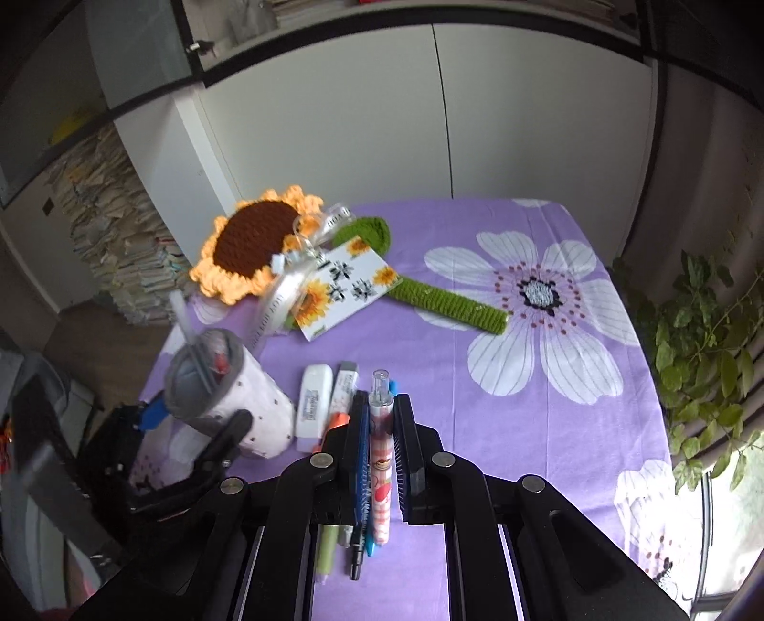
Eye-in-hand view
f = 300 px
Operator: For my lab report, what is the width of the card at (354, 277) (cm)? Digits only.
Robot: 9.9
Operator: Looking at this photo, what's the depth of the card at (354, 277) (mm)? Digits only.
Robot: 296
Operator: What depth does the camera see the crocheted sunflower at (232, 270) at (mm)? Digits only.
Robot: 331
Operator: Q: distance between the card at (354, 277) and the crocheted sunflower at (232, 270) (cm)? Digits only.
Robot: 16.3
